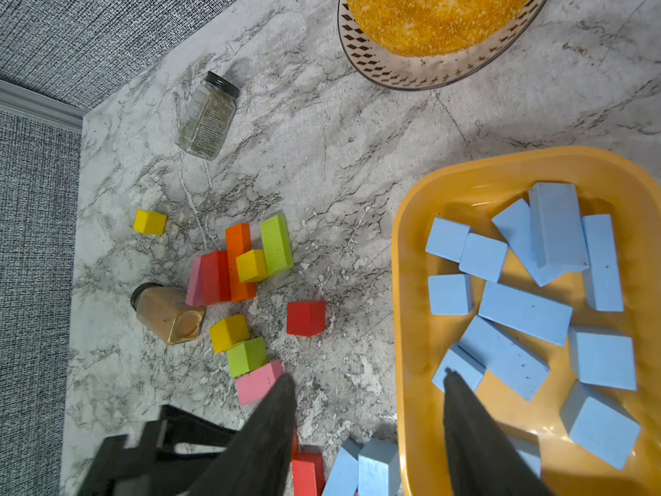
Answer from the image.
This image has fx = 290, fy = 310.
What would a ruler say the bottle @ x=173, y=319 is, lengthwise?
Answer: about 11.3cm
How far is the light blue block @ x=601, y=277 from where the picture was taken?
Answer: about 19.8cm
